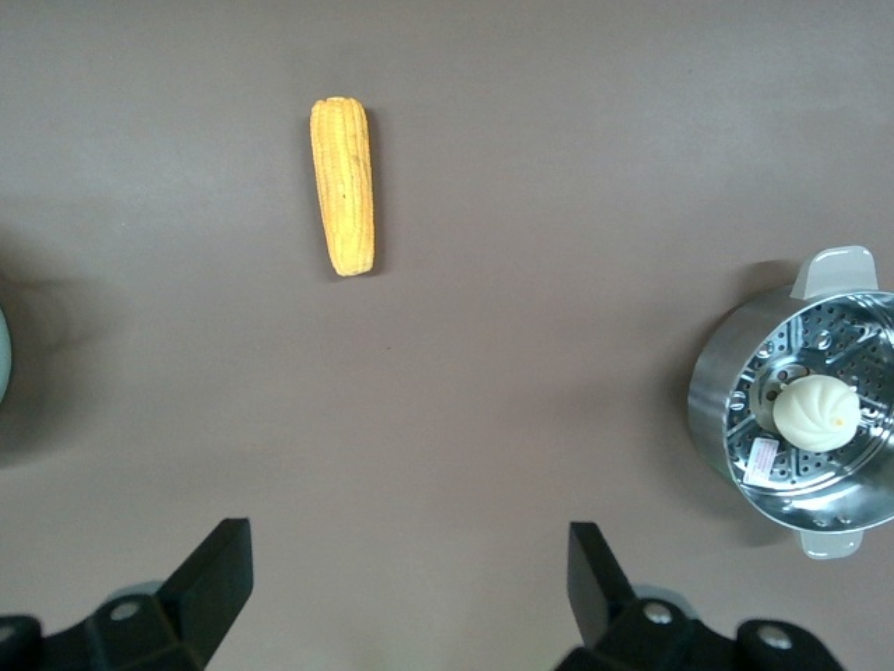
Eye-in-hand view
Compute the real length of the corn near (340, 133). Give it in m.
0.152 m

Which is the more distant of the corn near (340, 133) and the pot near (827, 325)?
the pot

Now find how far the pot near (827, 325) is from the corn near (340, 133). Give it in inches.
20.4 in

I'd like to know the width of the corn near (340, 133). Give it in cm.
4.7 cm

